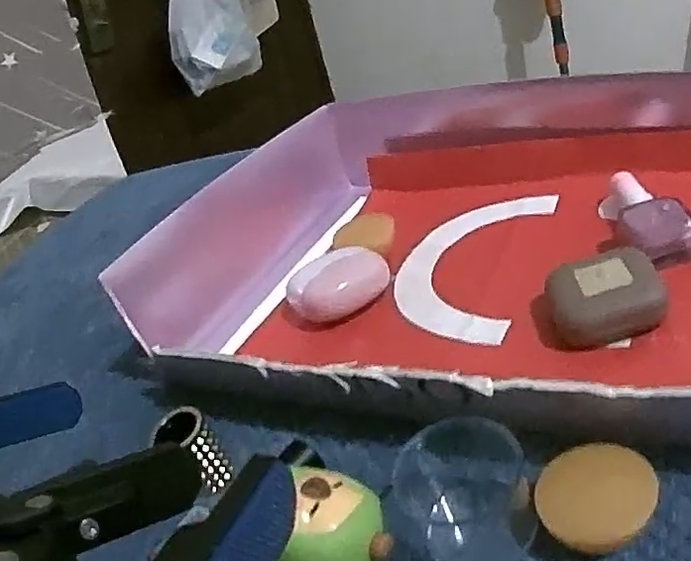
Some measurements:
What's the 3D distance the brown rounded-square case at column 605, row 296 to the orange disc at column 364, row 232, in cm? 16.2cm
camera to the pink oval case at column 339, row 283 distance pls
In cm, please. 30.2cm
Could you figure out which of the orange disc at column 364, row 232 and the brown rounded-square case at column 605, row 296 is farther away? the orange disc
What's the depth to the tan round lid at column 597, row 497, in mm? 160mm
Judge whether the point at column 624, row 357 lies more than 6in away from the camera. yep
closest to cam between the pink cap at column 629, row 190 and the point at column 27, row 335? the pink cap at column 629, row 190
